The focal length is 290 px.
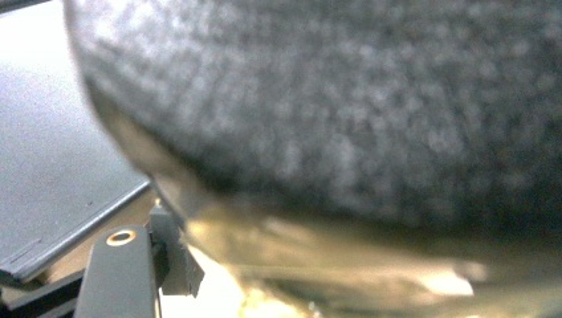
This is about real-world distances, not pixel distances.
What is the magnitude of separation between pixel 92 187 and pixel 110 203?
0.014 meters

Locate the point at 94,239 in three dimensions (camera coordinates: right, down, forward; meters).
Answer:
(-0.084, 0.036, 0.128)

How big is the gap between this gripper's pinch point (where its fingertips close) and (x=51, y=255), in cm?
10.6

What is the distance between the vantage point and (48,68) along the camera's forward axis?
17.6 centimetres

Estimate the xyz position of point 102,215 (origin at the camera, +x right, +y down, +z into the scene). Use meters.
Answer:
(-0.080, 0.025, 0.128)

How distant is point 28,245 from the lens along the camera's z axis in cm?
11.8

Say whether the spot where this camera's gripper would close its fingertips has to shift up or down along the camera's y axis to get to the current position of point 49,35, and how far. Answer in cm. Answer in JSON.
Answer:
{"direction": "up", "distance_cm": 9.2}

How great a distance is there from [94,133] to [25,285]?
0.252 ft

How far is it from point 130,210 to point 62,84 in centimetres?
9.7

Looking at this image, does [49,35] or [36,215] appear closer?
[36,215]

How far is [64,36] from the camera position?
19.4 centimetres

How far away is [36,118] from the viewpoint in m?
0.154

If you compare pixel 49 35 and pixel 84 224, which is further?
pixel 49 35

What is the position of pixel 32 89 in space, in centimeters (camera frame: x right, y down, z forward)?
(-14.3, -4.0, 16.4)

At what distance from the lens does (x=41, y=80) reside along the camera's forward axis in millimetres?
170

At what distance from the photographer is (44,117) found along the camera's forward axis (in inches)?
6.10

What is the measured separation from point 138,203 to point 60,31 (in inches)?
5.95

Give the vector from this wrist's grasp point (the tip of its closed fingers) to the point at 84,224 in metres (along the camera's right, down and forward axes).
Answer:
(-0.095, 0.021, 0.010)

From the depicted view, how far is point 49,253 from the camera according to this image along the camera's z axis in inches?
4.48

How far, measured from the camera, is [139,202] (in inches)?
5.42

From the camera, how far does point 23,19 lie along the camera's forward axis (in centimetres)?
20.0

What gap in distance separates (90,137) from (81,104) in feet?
0.088

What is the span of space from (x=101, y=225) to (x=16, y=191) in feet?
0.144
